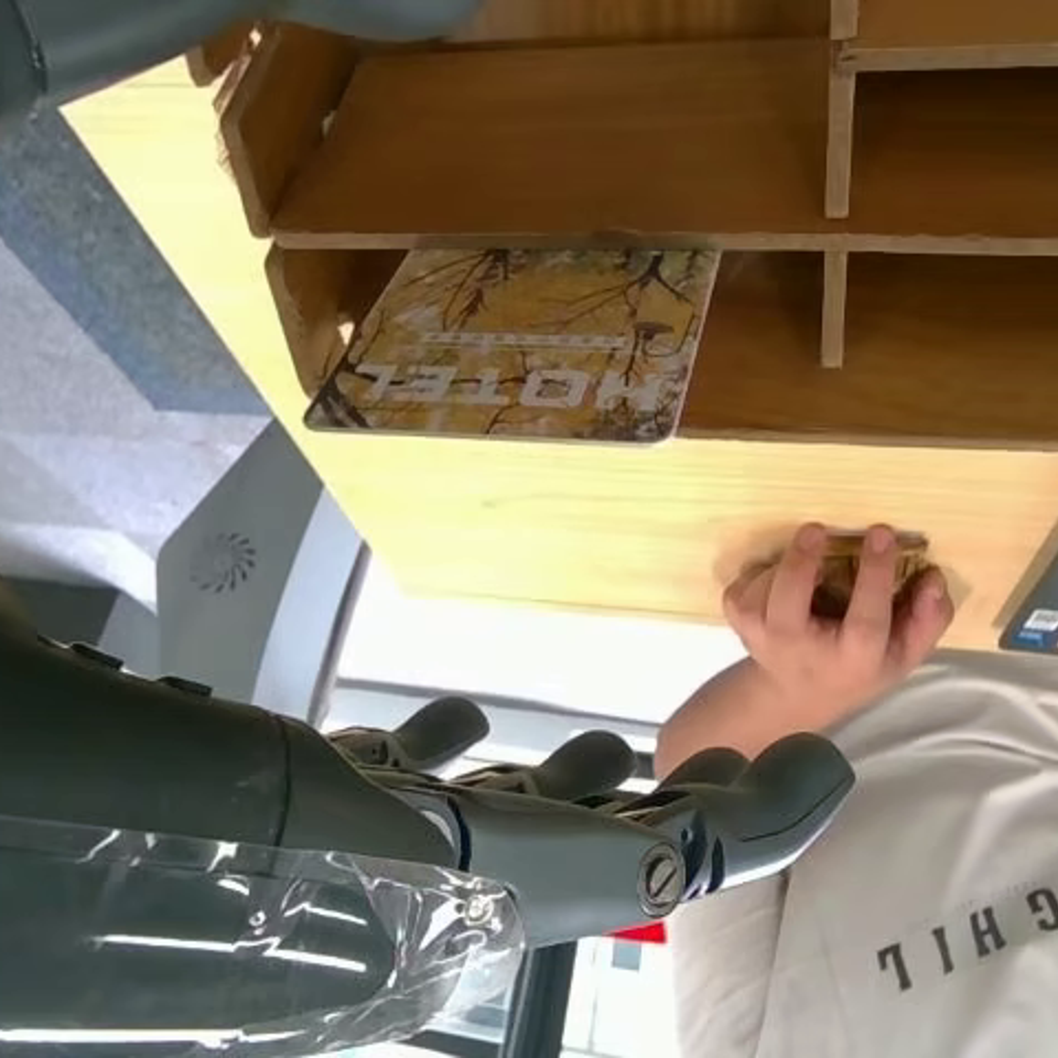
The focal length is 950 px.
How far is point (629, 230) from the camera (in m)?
0.160
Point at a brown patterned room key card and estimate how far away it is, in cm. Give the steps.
Pixel: (523, 342)
Edges: (352, 343), (696, 347)
Span in pixels = sqrt((696 - 352)^2 + (347 - 343)^2) = 344 px
Physical span: about 5.5 cm
Depth = focal length * physical span / span in pixels = 950 * 5.5 / 344 = 15.2 cm
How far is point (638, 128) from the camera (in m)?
0.173
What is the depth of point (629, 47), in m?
0.186
